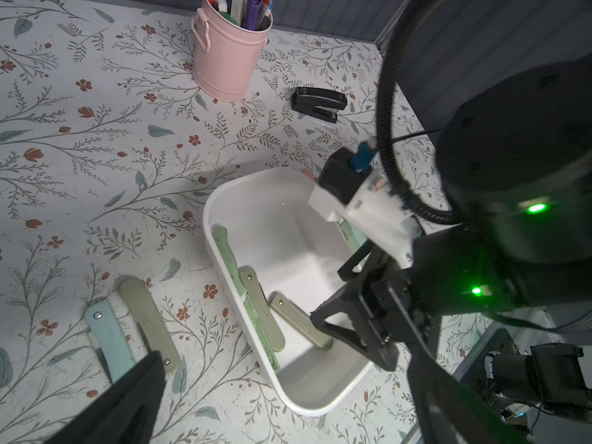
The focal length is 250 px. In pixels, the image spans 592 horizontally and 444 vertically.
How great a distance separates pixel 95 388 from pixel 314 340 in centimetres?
23.1

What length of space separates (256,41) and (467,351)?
0.585m

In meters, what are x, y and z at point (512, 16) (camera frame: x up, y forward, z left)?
(0.419, 0.562, -0.470)

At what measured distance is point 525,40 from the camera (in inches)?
21.85

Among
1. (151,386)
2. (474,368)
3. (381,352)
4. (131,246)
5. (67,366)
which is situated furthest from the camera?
(474,368)

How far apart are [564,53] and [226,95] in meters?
0.665

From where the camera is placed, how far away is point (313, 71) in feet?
1.812

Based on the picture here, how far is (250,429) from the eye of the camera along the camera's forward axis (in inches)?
10.39

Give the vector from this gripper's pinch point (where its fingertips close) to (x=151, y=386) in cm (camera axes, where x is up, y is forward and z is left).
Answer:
(-0.3, -1.1, 4.6)

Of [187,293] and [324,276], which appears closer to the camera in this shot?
[187,293]

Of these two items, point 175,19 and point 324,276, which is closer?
point 324,276

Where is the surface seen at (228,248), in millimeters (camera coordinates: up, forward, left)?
(-32, 320, 88)

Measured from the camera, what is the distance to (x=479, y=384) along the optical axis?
0.436 metres

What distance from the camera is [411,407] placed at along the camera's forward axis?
1.194 feet

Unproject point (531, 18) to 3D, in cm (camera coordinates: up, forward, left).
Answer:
(39.8, 54.0, -49.1)

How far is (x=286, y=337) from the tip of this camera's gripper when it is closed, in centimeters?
23.5

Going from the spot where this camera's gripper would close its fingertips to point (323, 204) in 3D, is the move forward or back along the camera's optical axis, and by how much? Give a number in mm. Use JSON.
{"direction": "forward", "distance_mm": 102}

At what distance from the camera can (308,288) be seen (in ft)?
1.158

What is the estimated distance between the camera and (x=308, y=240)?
38.2 centimetres

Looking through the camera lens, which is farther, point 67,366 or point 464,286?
point 67,366

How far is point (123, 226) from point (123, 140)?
0.358 ft

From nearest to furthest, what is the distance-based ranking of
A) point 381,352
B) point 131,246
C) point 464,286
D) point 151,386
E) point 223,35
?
1. point 151,386
2. point 464,286
3. point 381,352
4. point 131,246
5. point 223,35

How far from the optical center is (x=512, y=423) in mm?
438

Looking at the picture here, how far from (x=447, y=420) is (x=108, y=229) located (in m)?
0.319

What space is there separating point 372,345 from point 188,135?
33.5 cm

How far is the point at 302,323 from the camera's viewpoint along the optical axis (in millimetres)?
322

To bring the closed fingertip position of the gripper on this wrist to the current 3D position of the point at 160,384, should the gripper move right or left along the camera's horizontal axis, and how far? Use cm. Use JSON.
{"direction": "left", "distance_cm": 4.6}
